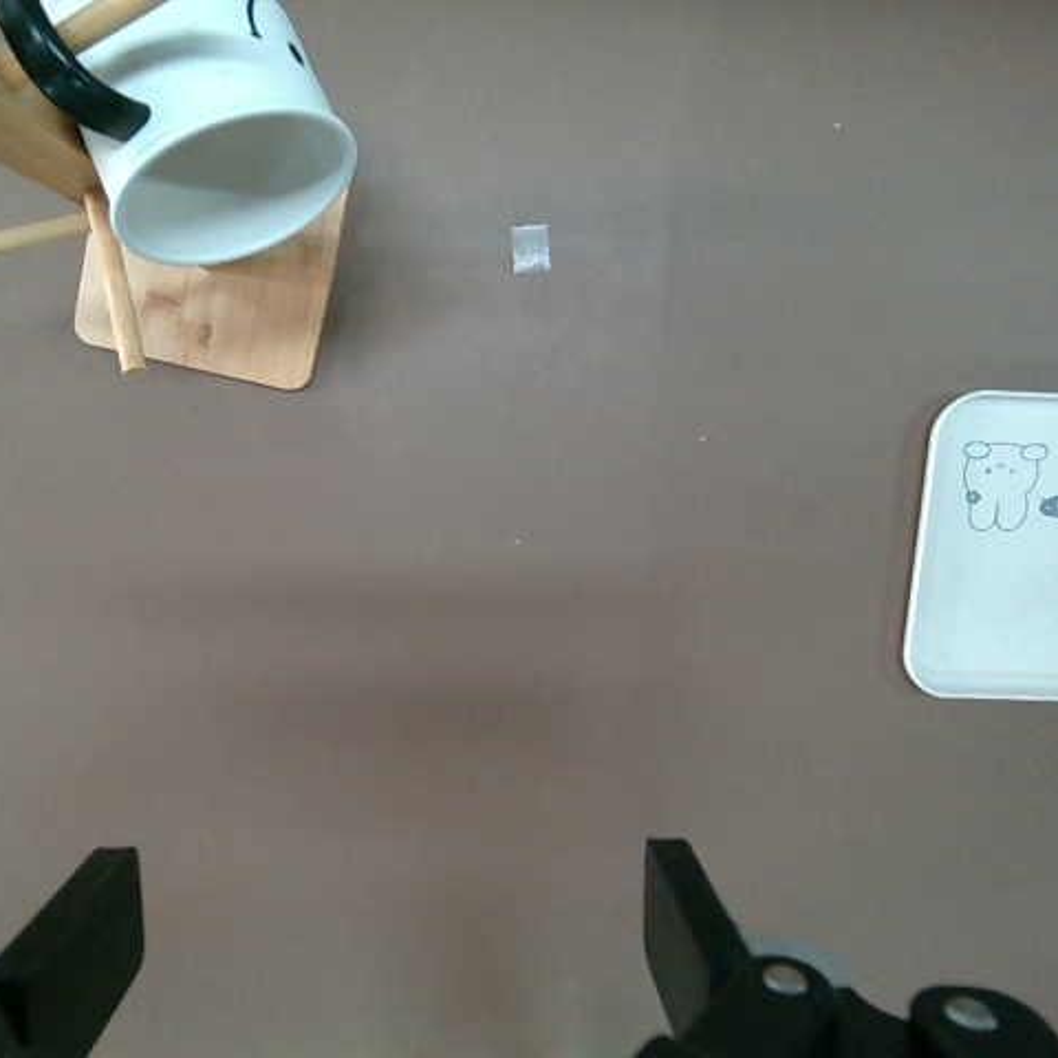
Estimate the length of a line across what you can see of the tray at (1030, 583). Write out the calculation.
Physical span ~ 22.1 cm
Edge pixels: (1026, 699), (1034, 393)
Span in pixels = sqrt((1034 - 1026)**2 + (699 - 393)**2) = 306 px
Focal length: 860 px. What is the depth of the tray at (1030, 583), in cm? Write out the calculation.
Depth = focal length * physical span / span in pixels = 860 * 22.1 / 306 = 62.1 cm
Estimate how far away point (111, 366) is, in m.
0.579
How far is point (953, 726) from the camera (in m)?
0.624
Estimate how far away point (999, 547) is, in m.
0.602
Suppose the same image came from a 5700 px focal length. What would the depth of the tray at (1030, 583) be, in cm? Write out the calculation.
Depth = focal length * physical span / span in pixels = 5700 * 22.1 / 306 = 411.7 cm
